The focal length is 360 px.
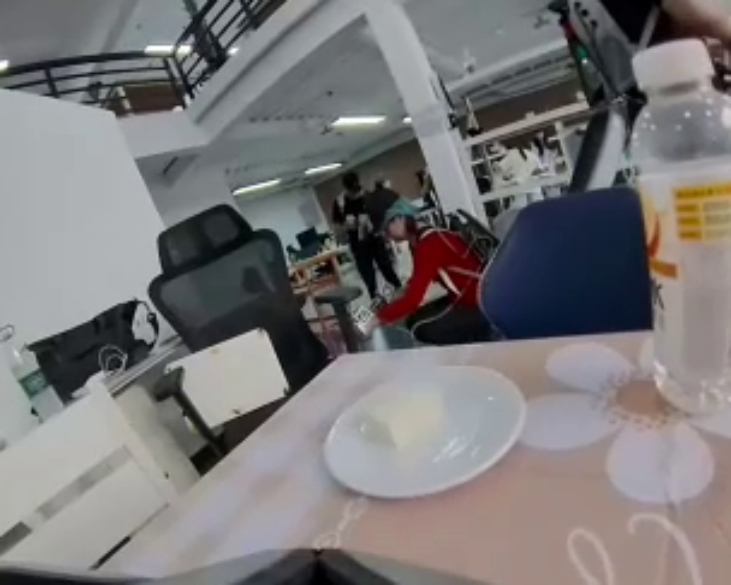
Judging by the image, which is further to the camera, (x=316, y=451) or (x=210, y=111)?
(x=210, y=111)

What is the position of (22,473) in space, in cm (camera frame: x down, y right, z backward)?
(22.7, -46.7, -32.7)

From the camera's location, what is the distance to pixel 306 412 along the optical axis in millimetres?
349

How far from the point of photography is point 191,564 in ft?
0.597

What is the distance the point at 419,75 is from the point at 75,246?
243.1 cm

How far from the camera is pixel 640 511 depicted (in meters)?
0.133

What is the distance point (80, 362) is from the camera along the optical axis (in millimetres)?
1001

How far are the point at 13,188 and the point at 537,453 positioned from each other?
6.766 ft

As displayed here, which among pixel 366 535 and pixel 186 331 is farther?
pixel 186 331

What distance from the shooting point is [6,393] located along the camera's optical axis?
101.0 cm

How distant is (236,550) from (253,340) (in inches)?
41.42

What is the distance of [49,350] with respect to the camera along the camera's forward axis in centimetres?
95.2

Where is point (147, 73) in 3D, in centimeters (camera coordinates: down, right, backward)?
(-254.9, -230.0, -346.4)

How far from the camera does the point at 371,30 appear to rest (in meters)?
2.809

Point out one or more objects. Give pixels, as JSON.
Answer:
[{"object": "clear bottle", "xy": [698, 229]}]

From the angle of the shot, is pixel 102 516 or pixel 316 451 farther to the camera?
pixel 102 516

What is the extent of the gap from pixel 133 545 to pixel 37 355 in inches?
43.81

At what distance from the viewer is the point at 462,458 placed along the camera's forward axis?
0.211m
